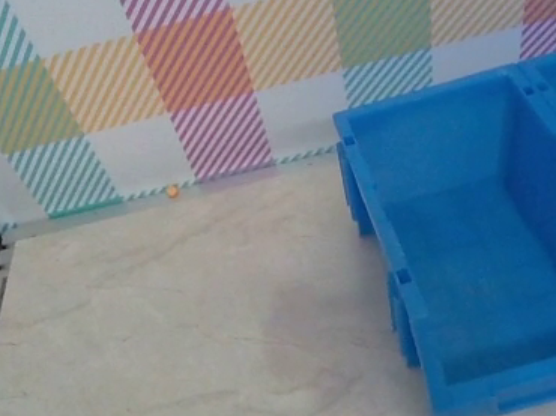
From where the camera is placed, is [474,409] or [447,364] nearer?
[474,409]

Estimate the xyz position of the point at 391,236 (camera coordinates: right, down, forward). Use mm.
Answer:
(75, 19, 388)

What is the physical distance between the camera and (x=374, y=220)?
1.322 feet

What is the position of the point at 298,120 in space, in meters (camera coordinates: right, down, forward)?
(0.021, -0.089, 0.614)

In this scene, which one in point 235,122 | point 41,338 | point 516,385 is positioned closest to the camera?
point 516,385

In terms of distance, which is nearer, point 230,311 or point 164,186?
point 230,311

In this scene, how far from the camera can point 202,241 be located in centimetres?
57.2

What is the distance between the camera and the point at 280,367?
462mm

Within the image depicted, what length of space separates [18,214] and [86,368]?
0.239m

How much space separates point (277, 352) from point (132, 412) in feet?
0.409

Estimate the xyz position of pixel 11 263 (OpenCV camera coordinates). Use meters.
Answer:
(-0.280, 0.059, 0.617)

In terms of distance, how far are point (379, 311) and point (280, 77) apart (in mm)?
246

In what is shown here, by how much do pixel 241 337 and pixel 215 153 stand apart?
221 millimetres

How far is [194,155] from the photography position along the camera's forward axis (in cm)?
63.0

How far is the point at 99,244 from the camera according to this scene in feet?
1.965

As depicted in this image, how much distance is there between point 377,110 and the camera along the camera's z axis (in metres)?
0.474

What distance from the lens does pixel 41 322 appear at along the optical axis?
0.545 m

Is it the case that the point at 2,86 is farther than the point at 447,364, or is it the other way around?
the point at 2,86

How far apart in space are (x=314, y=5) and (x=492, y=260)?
26.9 cm

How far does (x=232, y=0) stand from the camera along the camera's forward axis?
0.520m

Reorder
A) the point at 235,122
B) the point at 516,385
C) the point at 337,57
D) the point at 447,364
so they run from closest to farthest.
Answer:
the point at 516,385, the point at 447,364, the point at 337,57, the point at 235,122

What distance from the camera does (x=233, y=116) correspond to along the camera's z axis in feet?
1.971

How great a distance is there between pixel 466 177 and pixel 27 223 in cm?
47.1
